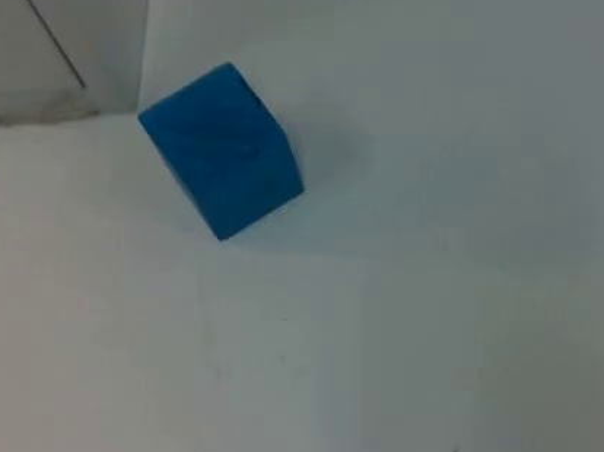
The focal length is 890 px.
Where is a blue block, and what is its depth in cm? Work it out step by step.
Location: (215, 131)
Opposite edges: (186, 87), (268, 213)
Size in pixels = sqrt((268 - 186)^2 + (213 - 87)^2) = 150 px
Actual size: about 6.7 cm
Depth = focal length * actual size / size in pixels = 890 * 6.7 / 150 = 39.8 cm
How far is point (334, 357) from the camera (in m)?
0.405
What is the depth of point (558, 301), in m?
0.411
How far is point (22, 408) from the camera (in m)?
0.404
